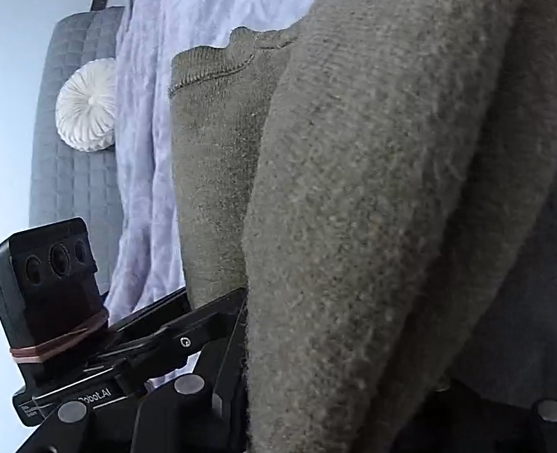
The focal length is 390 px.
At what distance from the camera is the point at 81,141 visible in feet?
4.169

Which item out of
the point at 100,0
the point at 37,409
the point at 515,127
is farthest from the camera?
the point at 100,0

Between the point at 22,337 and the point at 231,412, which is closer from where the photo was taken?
the point at 231,412

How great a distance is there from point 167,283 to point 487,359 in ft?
2.393

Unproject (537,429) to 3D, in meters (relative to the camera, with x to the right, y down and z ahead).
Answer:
(0.051, 0.042, 0.059)

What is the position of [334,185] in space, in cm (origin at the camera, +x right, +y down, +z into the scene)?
(1.0, -0.7, 6.9)

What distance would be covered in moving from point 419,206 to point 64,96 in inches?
59.90

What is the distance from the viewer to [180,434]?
0.067 meters

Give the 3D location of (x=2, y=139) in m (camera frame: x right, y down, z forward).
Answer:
(-1.187, -0.350, 1.358)

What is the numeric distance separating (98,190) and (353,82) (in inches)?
56.06

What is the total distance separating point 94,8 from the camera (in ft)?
5.392

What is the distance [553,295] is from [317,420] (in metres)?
0.074

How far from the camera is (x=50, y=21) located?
4.965 ft

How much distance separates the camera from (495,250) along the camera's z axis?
2.55 inches

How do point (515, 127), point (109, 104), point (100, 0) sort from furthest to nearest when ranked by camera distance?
1. point (100, 0)
2. point (109, 104)
3. point (515, 127)

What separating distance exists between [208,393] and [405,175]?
0.205 feet

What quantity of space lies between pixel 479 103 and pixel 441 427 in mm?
65

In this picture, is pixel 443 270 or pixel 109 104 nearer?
pixel 443 270

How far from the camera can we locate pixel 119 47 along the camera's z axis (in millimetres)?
1242

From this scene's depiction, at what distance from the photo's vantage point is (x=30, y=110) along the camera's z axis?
142.5 centimetres

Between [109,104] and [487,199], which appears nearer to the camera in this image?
[487,199]

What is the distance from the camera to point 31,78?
1.442 meters

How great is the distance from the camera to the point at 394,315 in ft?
0.213
